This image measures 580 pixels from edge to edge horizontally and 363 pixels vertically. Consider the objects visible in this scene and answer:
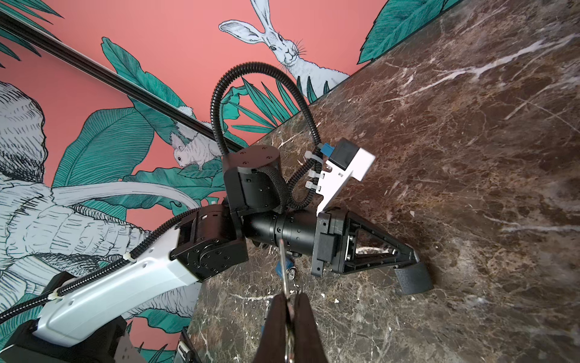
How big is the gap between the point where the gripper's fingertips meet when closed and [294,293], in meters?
0.317

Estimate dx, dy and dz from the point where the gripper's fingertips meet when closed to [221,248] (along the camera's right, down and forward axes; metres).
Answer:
(-0.076, 0.015, 0.141)

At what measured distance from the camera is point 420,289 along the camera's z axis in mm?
218

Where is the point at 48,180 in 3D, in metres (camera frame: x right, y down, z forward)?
(-0.711, -0.022, 0.603)

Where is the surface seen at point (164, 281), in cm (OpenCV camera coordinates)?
(-14.5, 10.2, 23.9)

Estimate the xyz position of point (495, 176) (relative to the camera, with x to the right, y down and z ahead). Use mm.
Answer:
(221, -12, 215)

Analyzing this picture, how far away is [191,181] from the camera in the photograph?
2.809 ft

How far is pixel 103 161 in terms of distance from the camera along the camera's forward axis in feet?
2.257

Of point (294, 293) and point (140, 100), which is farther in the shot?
point (140, 100)

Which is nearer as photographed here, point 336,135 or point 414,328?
point 414,328

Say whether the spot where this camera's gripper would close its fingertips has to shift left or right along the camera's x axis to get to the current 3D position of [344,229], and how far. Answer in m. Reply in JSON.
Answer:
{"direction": "right", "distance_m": 0.064}

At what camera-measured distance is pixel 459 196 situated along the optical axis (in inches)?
9.23

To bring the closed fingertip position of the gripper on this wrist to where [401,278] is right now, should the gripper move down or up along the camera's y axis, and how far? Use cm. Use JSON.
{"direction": "down", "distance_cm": 4.4}

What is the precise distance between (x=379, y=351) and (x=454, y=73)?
1.184ft

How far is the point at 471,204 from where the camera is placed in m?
0.223

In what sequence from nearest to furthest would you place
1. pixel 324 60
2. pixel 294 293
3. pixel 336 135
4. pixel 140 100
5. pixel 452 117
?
pixel 452 117, pixel 294 293, pixel 336 135, pixel 324 60, pixel 140 100

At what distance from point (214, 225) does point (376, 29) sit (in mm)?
476

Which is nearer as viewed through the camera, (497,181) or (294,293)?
(497,181)

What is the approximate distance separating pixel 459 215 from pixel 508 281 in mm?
68

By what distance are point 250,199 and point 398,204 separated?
8.13 inches

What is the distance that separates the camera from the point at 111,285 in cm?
23.0

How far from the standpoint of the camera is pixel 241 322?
19.08 inches

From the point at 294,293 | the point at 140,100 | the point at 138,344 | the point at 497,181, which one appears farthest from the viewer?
the point at 140,100

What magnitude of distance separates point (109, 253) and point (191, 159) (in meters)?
0.411

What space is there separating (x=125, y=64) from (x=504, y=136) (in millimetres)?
968

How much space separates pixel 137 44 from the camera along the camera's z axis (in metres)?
0.600

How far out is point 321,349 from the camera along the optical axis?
2.45 inches
